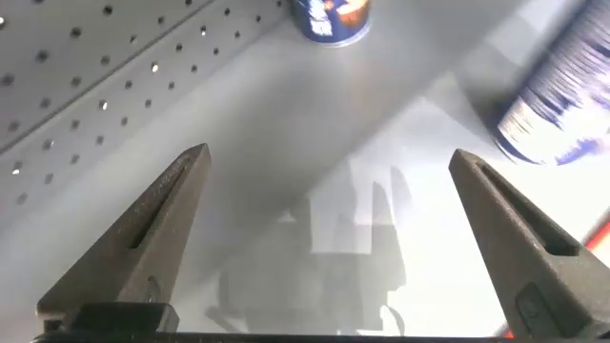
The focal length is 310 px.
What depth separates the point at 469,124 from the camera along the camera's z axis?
23.2cm

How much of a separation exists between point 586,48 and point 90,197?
1.084 ft

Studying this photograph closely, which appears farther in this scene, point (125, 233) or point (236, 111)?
point (236, 111)

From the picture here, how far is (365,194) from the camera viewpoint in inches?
8.73

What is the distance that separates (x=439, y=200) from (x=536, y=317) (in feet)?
0.46

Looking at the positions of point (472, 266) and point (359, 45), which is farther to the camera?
point (359, 45)

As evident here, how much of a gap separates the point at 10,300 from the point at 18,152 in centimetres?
10.9

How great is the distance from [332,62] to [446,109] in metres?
0.10

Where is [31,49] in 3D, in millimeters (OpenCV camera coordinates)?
(-166, -77, 187)

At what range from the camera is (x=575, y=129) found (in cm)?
16.9

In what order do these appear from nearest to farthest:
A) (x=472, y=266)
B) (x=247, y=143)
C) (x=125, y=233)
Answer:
(x=125, y=233)
(x=472, y=266)
(x=247, y=143)

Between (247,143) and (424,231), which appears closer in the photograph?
(424,231)

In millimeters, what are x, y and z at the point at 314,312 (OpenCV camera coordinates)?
(5, 87, 196)

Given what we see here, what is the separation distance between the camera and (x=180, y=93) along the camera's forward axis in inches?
10.90

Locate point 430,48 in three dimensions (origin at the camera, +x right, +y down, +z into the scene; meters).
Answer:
(0.106, -0.109, 0.264)

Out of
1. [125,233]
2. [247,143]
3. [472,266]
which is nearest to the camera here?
[125,233]

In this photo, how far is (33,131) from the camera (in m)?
0.22

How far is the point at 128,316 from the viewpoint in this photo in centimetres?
6.2

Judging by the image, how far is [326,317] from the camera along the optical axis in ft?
0.64

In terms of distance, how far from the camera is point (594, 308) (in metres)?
0.07

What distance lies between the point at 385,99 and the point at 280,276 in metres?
0.16

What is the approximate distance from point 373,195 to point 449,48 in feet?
0.49

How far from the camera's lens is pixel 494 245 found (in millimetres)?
97
